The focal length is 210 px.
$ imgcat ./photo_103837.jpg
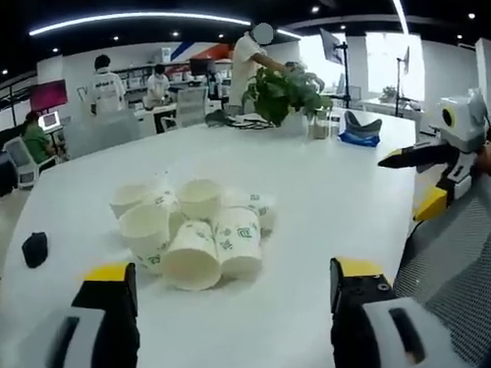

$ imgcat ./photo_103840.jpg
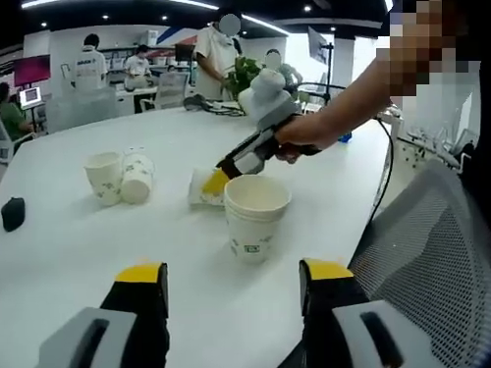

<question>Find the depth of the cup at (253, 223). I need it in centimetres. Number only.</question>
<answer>21.1</answer>
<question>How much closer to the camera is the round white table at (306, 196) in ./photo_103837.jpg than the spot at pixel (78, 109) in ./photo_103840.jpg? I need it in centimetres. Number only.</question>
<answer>33.9</answer>
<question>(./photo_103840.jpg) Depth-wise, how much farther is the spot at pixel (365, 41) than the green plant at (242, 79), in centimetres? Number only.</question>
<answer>308.1</answer>
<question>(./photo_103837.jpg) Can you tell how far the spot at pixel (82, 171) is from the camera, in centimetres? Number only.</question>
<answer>64.6</answer>
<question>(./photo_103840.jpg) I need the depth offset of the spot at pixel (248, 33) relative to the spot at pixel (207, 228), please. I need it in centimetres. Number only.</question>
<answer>510.9</answer>
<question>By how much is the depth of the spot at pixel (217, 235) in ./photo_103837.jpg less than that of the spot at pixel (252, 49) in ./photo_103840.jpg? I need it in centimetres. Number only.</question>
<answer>556.0</answer>
